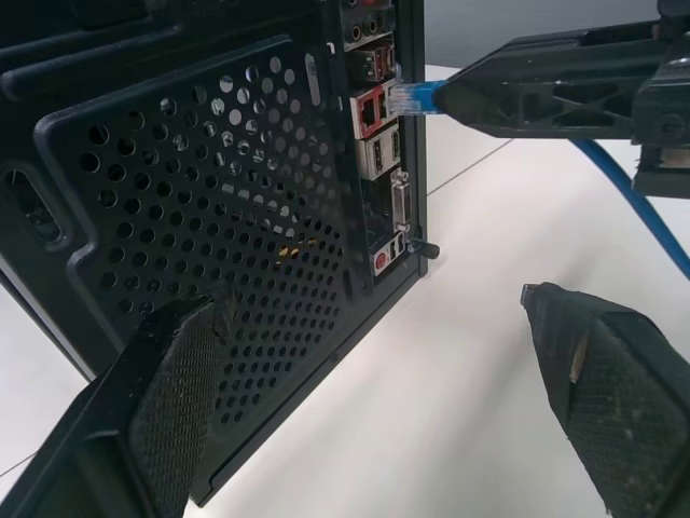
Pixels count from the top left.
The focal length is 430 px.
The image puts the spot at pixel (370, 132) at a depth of 19.9 cm.
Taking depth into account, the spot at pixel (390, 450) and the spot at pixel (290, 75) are 16.9 cm apart.
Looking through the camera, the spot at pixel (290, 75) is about 15.3 cm away.
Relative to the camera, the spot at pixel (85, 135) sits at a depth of 10.8 cm.
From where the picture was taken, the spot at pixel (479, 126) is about 14.8 cm away.
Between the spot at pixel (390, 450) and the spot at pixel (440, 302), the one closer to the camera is the spot at pixel (390, 450).
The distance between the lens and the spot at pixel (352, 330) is 24.5 cm.
